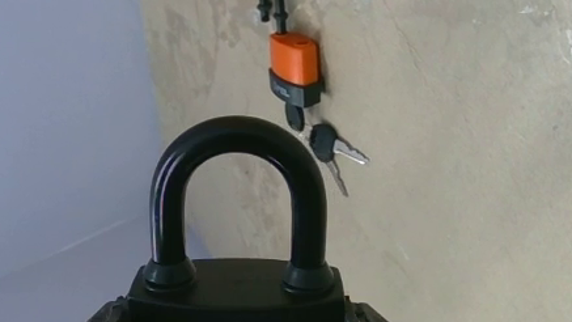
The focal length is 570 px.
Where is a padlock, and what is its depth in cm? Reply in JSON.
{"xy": [237, 320], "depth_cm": 13.2}
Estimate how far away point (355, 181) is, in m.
0.424
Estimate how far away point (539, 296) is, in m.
0.309
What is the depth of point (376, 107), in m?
0.359
